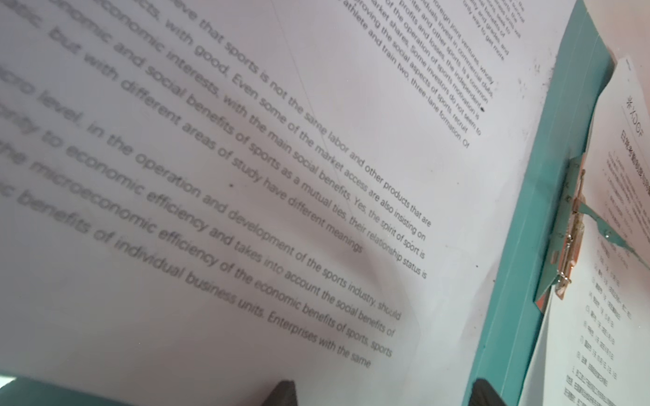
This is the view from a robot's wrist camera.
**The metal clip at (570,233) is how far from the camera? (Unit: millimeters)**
167 millimeters

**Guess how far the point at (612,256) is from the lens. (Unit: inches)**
8.0 inches

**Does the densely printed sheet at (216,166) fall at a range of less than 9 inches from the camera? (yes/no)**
yes

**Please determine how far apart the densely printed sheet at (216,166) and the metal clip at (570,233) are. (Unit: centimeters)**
19.3 centimeters

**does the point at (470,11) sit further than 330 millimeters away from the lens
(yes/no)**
no

